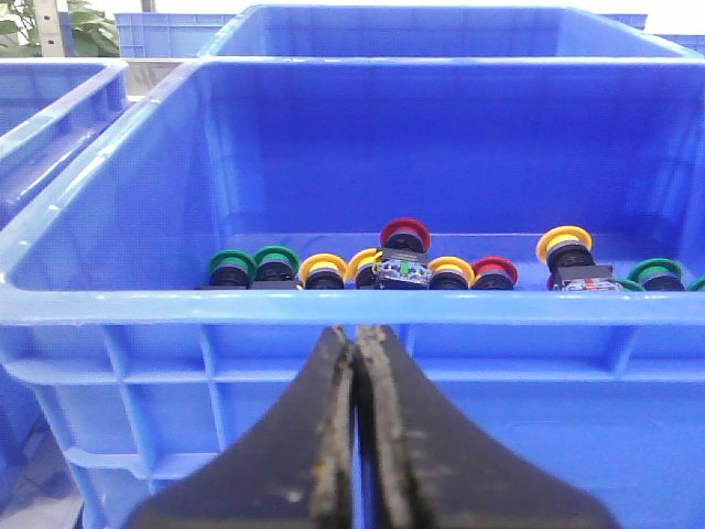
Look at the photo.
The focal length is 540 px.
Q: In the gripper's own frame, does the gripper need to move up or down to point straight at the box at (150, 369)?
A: down
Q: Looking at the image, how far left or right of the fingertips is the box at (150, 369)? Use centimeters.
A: 6.5 left
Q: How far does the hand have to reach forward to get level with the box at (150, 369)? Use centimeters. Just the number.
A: 5.7
